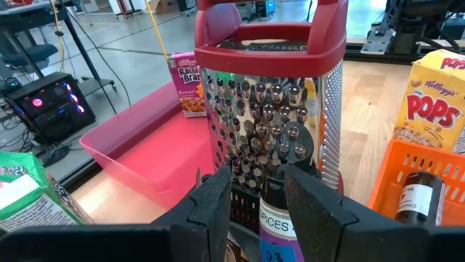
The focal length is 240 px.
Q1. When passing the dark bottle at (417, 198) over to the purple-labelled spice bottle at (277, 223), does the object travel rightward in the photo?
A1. no

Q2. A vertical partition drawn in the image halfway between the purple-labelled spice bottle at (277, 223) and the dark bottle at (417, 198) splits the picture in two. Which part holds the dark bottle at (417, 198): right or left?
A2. right

